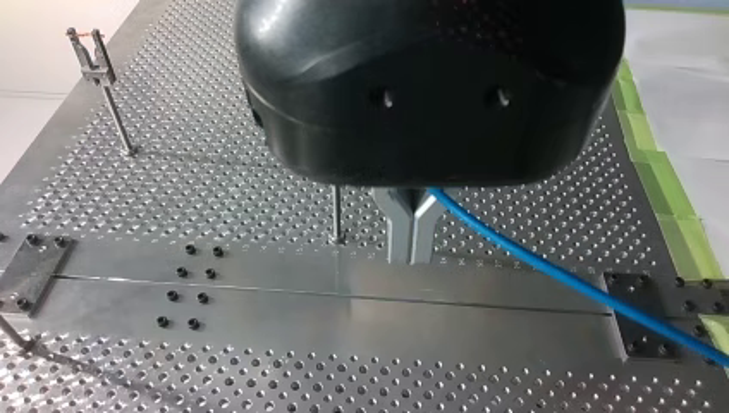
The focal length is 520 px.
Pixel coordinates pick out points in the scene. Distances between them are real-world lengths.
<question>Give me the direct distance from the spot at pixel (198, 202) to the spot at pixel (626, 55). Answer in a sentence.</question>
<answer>That's roughly 73.0 centimeters.</answer>
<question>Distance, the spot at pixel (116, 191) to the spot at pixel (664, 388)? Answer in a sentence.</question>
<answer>They're about 63.0 centimeters apart.</answer>
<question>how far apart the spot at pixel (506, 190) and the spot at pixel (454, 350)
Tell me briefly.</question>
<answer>24.1 centimeters or so.</answer>
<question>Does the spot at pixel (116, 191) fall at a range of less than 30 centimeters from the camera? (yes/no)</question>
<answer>no</answer>
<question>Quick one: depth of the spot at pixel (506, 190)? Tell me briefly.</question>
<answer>66.1 centimeters or so.</answer>
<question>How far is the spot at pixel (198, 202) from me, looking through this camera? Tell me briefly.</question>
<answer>Looks like 62.7 centimeters.</answer>
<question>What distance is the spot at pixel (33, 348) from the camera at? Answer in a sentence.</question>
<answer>The spot at pixel (33, 348) sits about 49.2 centimeters away.</answer>
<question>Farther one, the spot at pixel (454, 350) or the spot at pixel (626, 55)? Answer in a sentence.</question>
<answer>The spot at pixel (626, 55) is farther.</answer>
